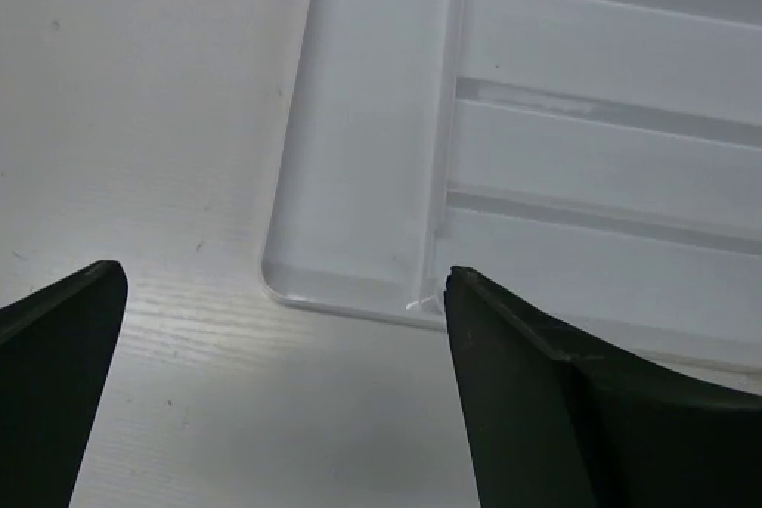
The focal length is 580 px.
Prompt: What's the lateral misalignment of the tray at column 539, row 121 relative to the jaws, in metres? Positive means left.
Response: -0.172

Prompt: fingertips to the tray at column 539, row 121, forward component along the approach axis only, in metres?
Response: 0.227

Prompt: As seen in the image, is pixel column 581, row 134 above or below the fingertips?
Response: above

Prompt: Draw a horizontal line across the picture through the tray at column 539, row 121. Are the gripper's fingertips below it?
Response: yes

